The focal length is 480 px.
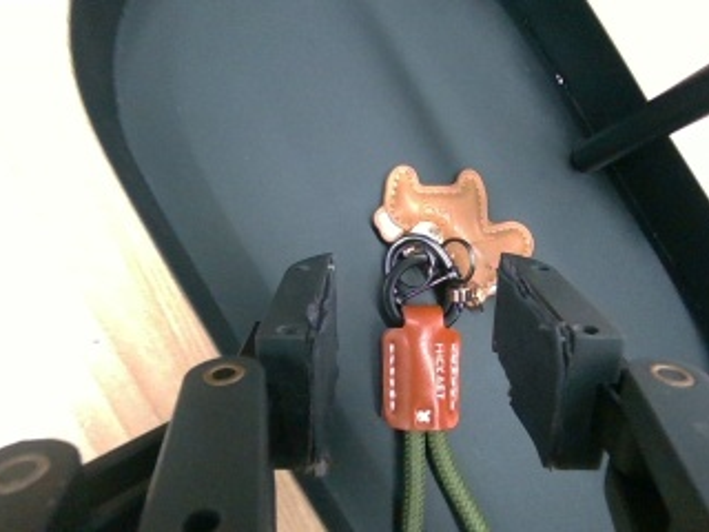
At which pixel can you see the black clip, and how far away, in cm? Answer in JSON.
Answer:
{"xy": [417, 271], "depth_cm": 16.6}

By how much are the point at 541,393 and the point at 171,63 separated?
162 millimetres

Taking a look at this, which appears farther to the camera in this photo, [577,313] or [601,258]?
[601,258]

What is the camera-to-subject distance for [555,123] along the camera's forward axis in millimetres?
179

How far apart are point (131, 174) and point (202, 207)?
2.6cm

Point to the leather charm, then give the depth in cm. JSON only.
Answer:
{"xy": [455, 218], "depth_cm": 16.9}

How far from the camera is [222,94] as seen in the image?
0.172 meters

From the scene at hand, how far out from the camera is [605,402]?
69mm

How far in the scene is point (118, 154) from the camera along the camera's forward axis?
16.6 centimetres

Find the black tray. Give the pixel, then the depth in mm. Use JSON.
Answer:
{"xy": [240, 134], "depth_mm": 171}

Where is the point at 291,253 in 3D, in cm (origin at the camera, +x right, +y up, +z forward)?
(-2.2, 0.4, 16.8)

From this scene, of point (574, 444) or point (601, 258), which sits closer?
point (574, 444)

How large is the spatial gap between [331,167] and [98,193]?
0.258 ft

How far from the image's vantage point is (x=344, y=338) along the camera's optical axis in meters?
0.166

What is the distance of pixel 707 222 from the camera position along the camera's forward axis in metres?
0.153

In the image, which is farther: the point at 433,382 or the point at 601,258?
the point at 601,258

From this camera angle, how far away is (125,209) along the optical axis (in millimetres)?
165

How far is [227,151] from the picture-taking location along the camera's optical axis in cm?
17.0

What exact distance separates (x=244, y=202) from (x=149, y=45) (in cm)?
6.5

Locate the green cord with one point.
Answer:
[415, 482]

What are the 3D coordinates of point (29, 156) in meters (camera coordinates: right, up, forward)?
(-0.108, 0.037, 0.164)
